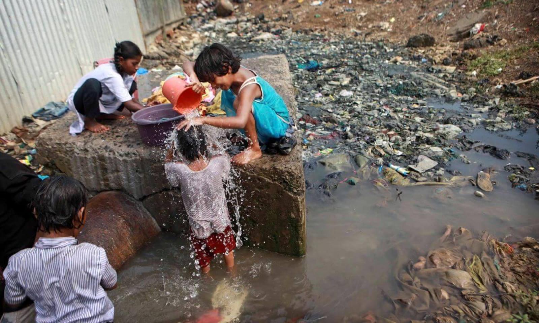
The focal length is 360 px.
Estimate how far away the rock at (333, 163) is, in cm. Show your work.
Opposite edges: (318, 162), (350, 159)
True size ≈ 36.1 cm
Apparent size = √((350 − 318)² + (162 − 159)²) = 32 px
Depth = focal length × true size / apparent size = 360 × 36.1 / 32 = 406.1 cm
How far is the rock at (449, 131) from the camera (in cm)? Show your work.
Opposite edges: (438, 125), (460, 134)
True size ≈ 29.5 cm
Apparent size = √((460 − 438)² + (134 − 125)²) = 24 px
Depth = focal length × true size / apparent size = 360 × 29.5 / 24 = 442.5 cm
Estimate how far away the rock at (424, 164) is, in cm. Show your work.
Opposite edges: (408, 167), (438, 163)
True size ≈ 32.7 cm
Apparent size = √((438 − 408)² + (167 − 163)²) = 30 px
Depth = focal length × true size / apparent size = 360 × 32.7 / 30 = 392.4 cm
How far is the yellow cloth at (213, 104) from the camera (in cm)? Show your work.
Opposite edges: (199, 112), (225, 112)
True size ≈ 25.4 cm
Apparent size = 225 − 199 = 26 px
Depth = focal length × true size / apparent size = 360 × 25.4 / 26 = 351.7 cm
